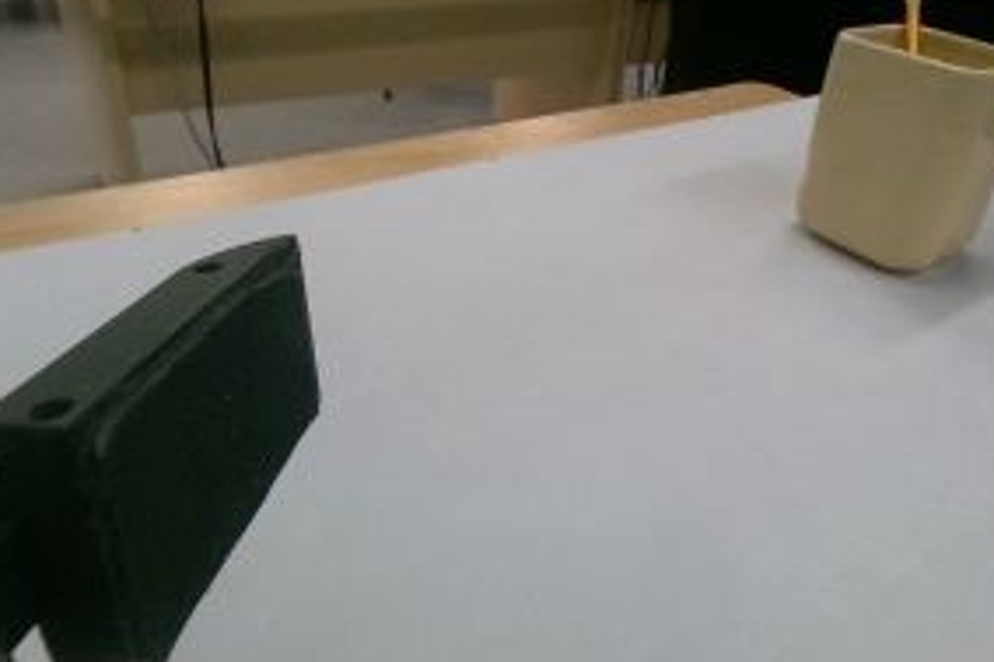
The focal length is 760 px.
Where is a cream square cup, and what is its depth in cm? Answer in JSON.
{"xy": [922, 110], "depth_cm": 35.9}
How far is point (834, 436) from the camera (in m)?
0.28
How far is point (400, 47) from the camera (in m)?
1.69
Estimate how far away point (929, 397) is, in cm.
31.0
